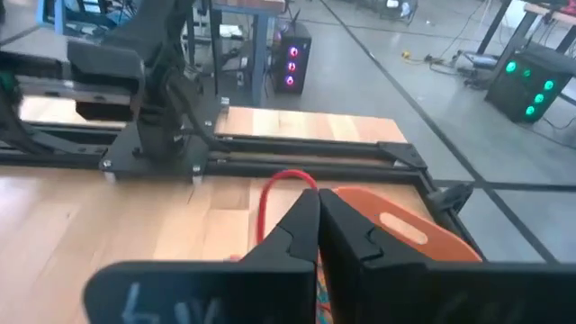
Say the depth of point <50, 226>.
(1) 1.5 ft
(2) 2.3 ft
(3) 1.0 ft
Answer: 3
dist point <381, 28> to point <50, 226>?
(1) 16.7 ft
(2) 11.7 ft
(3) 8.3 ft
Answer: 1
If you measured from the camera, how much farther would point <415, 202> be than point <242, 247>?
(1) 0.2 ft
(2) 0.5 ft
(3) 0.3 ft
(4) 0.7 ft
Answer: 3
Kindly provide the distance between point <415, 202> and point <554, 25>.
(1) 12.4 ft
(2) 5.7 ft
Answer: 1
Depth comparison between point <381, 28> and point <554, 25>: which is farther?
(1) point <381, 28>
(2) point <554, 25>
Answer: 1
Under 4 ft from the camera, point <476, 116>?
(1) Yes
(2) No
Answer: 2
